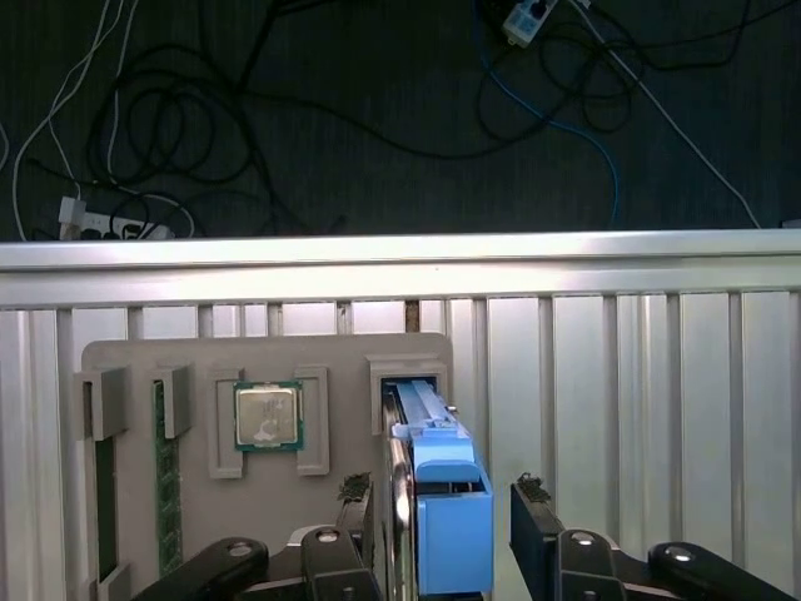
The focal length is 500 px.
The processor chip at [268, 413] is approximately 3.5 cm in width.
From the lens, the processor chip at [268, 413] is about 26.5 cm away.
